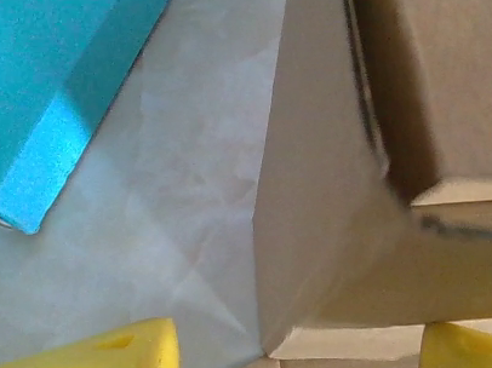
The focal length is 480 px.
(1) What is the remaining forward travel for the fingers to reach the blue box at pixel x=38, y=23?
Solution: About 4.7 inches.
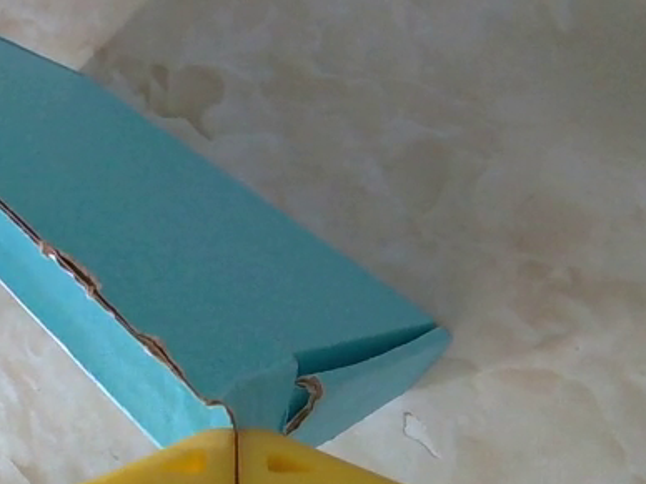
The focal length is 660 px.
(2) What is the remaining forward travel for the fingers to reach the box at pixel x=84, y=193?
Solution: About 2.6 inches.
